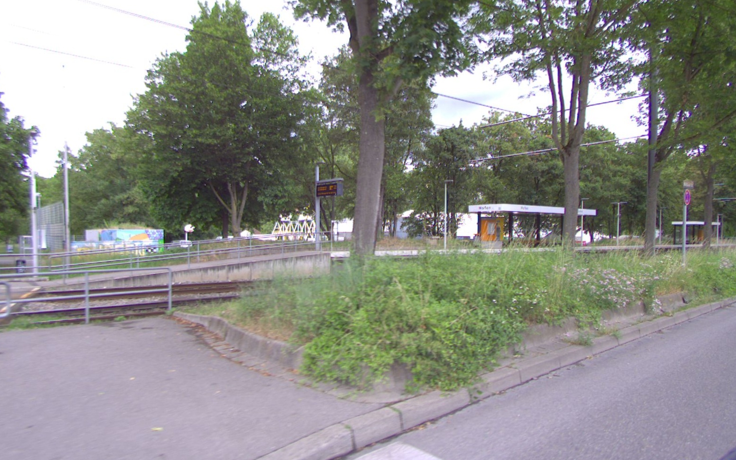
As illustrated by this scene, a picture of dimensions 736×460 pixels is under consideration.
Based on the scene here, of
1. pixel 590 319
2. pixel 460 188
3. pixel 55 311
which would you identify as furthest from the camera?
pixel 460 188

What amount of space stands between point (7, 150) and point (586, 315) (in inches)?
1162

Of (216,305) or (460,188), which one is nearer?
(216,305)

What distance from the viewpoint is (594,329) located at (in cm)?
755

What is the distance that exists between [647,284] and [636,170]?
52572 millimetres

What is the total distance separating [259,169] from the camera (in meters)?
21.8

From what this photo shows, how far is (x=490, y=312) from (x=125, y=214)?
53.0 m

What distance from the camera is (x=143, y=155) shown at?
21224 mm

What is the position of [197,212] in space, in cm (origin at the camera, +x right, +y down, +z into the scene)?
(-839, -84, 2251)

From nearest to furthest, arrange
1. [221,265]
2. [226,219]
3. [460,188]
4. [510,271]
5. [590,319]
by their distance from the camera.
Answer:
1. [510,271]
2. [590,319]
3. [221,265]
4. [226,219]
5. [460,188]

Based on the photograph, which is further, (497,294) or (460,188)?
(460,188)

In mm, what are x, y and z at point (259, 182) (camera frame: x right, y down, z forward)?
(-5829, -2414, 24754)

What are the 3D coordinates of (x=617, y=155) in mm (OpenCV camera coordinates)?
(26107, -7480, 51034)

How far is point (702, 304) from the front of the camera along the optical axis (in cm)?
1098

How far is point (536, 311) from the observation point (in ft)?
22.4

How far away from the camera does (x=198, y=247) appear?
20877 mm

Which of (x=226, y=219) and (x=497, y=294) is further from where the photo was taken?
(x=226, y=219)

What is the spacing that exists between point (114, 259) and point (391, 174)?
1529cm

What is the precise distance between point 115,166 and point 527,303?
53.4 m

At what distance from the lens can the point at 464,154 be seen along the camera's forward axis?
32527 mm

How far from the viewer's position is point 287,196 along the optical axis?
25555mm

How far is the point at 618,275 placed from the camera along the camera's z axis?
9738 mm

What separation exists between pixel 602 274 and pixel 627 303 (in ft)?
3.07
